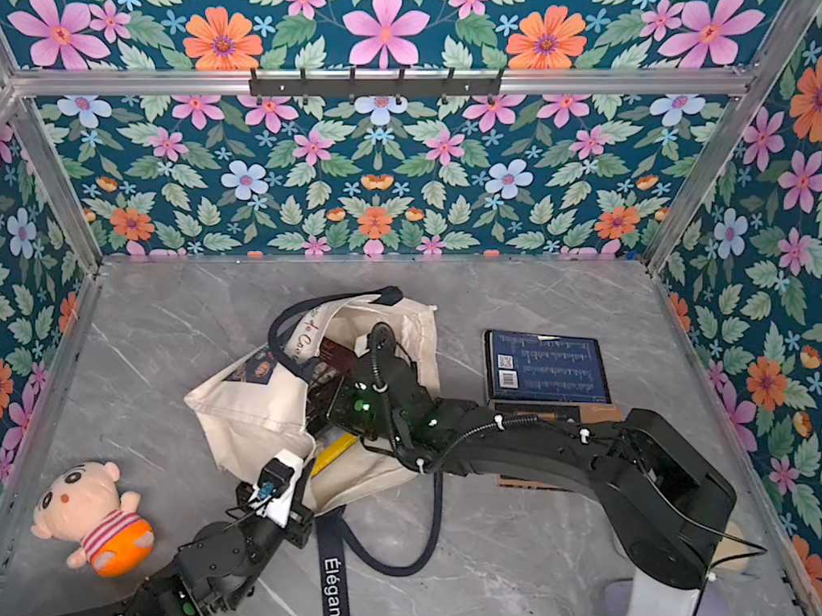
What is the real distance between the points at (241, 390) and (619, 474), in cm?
51.8
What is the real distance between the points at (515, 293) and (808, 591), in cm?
64.1
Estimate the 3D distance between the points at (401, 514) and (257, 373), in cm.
30.9
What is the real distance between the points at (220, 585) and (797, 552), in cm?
87.5
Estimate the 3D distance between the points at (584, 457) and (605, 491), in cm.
4.7
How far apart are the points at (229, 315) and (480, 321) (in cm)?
48.2
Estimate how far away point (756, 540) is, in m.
0.870
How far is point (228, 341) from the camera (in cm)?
109.5
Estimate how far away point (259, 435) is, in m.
0.827
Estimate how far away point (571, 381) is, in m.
1.016
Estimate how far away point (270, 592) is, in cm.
82.5
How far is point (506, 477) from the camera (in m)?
0.606
